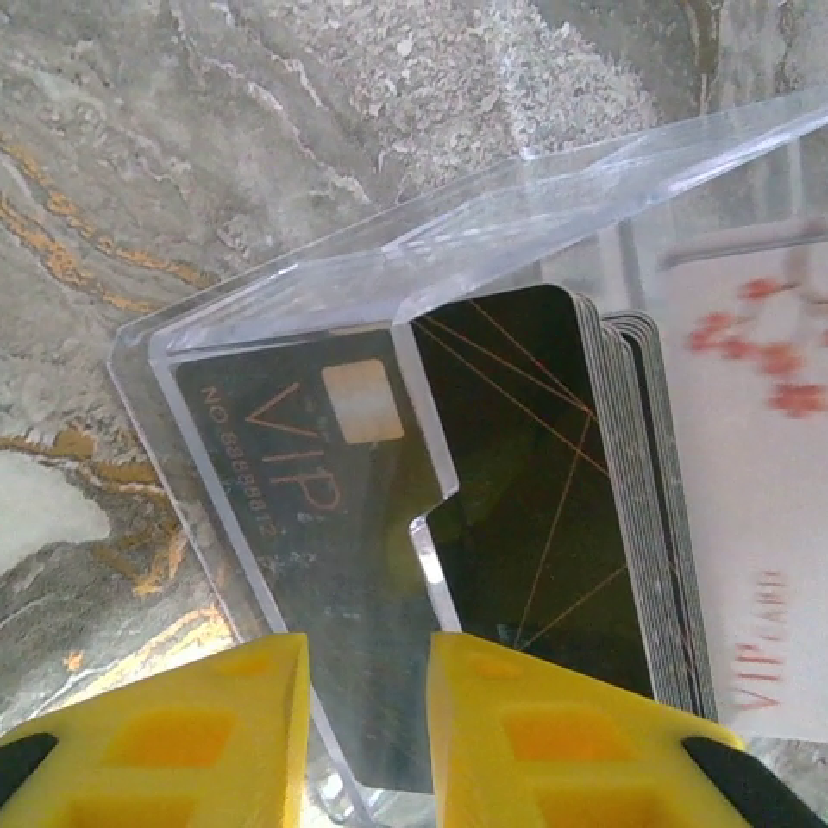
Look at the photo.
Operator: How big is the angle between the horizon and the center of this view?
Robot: 48°
